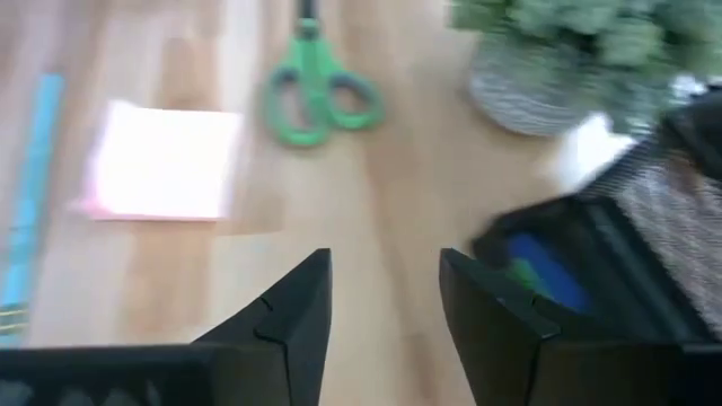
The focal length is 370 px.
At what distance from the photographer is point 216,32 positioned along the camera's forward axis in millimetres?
281

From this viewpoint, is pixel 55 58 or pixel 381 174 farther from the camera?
pixel 55 58

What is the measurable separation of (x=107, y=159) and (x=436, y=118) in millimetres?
206

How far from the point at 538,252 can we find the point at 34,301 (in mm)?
263

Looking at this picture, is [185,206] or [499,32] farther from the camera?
[185,206]

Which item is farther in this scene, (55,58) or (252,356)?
(55,58)

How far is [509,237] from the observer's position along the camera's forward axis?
0.205 m

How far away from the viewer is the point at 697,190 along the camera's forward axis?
0.226m

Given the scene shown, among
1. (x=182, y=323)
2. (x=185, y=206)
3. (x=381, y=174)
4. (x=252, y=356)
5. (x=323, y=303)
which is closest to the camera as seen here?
(x=252, y=356)

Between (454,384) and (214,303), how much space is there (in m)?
0.126

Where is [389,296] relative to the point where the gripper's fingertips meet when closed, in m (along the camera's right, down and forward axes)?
(0.005, 0.031, 0.087)

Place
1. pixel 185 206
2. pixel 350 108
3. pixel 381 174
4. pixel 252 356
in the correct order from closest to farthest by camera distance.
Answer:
pixel 252 356, pixel 185 206, pixel 381 174, pixel 350 108

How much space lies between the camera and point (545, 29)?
0.550 feet

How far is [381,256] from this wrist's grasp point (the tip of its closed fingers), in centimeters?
9.8

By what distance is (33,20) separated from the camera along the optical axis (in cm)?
27.1

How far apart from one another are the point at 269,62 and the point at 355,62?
0.064 meters

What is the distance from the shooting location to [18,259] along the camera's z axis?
18.8 centimetres

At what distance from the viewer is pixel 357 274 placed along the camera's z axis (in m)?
0.200

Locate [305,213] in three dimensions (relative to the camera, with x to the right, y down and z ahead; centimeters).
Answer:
(-3.2, 0.6, 21.5)

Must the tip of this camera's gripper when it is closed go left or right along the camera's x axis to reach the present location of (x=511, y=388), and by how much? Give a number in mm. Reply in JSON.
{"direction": "right", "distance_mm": 18}

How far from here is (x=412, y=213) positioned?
220 mm

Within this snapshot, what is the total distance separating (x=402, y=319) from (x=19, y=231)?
0.209 metres

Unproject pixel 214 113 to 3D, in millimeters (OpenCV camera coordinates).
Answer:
(-94, -59, 238)

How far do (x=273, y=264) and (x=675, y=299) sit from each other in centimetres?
21.8

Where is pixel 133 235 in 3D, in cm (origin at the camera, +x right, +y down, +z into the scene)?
(-12.5, 1.7, 20.1)

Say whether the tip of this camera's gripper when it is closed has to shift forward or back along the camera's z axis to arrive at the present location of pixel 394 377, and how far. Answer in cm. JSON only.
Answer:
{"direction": "forward", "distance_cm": 6.9}

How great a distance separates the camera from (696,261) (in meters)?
0.212
